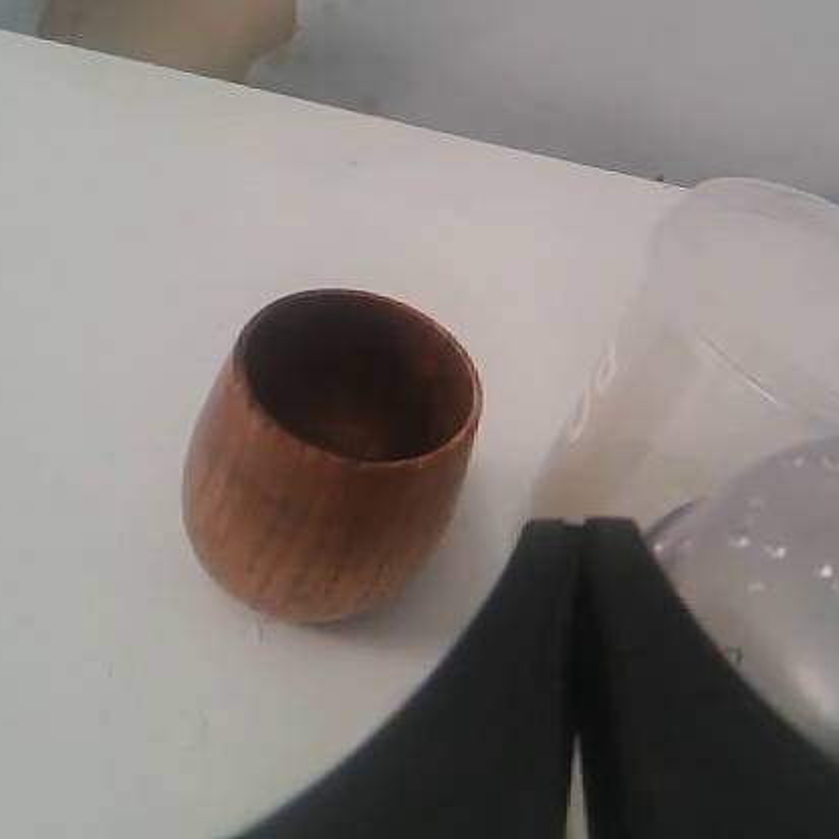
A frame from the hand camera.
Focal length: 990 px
The wooden cup has a width of sixty-nine millimetres.
The estimated depth of the wooden cup from the camera is two hundred forty-one millimetres.
